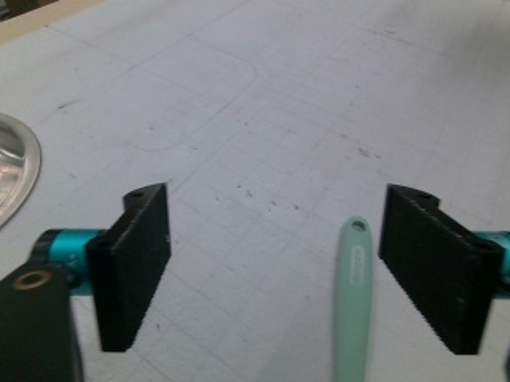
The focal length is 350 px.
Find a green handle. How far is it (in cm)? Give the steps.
Pixel: (353, 263)
Edge pixels: (337, 298), (371, 299)
Span in the image = √((371 − 337)² + (299 − 298)²) = 34 px
Actual span ≈ 1.7 cm
Depth = focal length × actual span / span in the image = 350 × 1.7 / 34 = 17.5 cm
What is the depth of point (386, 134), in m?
0.267
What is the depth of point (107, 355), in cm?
15.6
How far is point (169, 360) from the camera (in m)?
0.156
